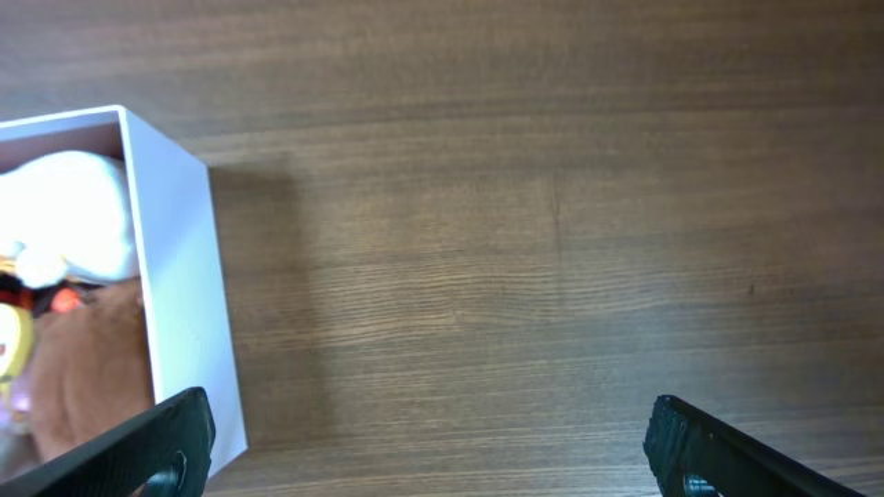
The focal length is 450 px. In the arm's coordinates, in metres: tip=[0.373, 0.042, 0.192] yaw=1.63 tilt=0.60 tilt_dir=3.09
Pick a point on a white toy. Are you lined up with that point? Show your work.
White toy: pixel (65, 209)
Spot straight below the gripper: (415, 350)
Offset right in the image ≈ -0.180 m
Offset up in the image ≈ 0.074 m
Image right, in the arm's axes = (cos(yaw), sin(yaw)) = (cos(1.63), sin(1.63)) = (-0.059, 0.998)
Image up, in the arm's axes = (-sin(yaw), cos(yaw)) = (-0.998, -0.059)
Move = offset right * image right + offset up * image up = -0.180 * (-0.059, 0.998) + 0.074 * (-0.998, -0.059) = (-0.063, -0.184) m
New position = tip + move = (0.373, 0.042) + (-0.063, -0.184) = (0.310, -0.142) m
Length of the move = sqrt((-0.063)^2 + (-0.184)^2) = 0.194 m
Lined up (within 0.02 m)? 0.194 >= 0.02, so no
